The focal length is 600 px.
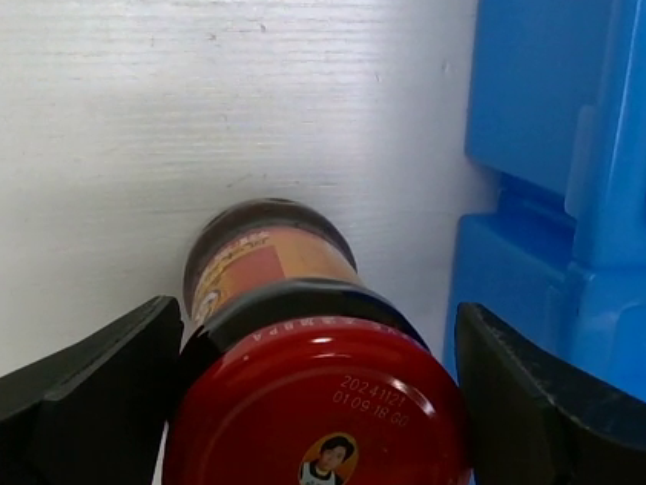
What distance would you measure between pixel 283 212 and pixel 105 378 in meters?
0.133

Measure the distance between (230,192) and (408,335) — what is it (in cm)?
12.8

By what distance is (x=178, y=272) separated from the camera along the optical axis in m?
0.242

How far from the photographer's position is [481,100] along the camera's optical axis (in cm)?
22.9

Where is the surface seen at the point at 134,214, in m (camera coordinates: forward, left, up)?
(0.232, 0.072, 0.011)

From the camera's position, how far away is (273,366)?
113mm

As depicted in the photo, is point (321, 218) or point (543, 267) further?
point (321, 218)

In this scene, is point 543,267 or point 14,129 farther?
point 14,129

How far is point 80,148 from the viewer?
22.2 centimetres

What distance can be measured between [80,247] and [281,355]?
0.147m

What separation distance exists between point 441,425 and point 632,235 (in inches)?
3.37

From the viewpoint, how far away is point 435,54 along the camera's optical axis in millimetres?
235

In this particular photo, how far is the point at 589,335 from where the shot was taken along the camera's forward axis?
0.497ft

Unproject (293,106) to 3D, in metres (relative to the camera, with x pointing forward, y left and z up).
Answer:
(0.231, 0.011, 0.052)

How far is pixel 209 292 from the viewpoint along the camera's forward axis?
17.3 centimetres

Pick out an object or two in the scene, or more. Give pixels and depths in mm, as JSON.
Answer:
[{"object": "red cap", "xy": [312, 479], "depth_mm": 120}, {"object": "bin wall", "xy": [580, 103], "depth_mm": 154}]

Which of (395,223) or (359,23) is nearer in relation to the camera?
(359,23)

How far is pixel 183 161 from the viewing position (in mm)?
230
